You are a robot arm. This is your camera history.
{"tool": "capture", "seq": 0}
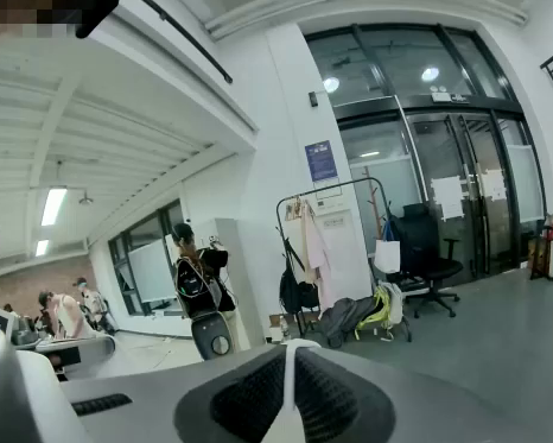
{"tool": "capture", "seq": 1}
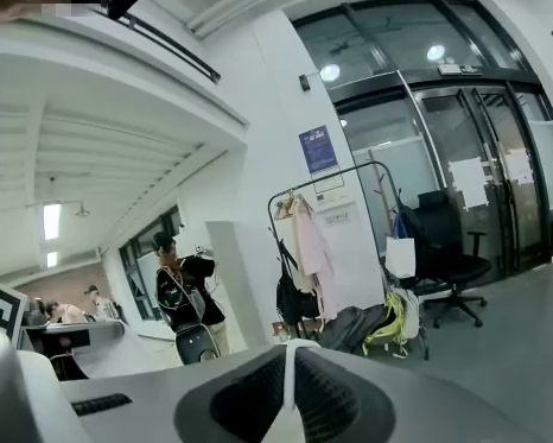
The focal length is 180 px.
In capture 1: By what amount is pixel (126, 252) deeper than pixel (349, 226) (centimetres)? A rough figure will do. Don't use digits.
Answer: two hundred thirty-five centimetres
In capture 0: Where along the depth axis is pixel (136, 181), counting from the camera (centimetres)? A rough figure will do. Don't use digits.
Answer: two hundred fifty-seven centimetres
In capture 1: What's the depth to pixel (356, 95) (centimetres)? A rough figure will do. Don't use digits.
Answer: one hundred eighty-eight centimetres
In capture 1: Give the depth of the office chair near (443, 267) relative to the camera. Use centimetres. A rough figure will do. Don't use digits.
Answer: one hundred fifteen centimetres
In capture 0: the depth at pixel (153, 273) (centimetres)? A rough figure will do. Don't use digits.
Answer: three hundred thirty-six centimetres
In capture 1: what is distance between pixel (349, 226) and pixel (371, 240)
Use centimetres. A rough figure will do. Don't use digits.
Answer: twenty-seven centimetres
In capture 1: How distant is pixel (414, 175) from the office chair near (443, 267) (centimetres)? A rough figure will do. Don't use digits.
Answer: one hundred twelve centimetres
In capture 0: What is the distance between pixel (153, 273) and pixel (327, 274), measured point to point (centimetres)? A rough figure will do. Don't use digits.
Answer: three hundred sixty-three centimetres
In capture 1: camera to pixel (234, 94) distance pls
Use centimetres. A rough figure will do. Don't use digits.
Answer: two hundred twenty-five centimetres
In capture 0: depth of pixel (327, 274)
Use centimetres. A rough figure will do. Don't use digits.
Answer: one hundred fifty-nine centimetres
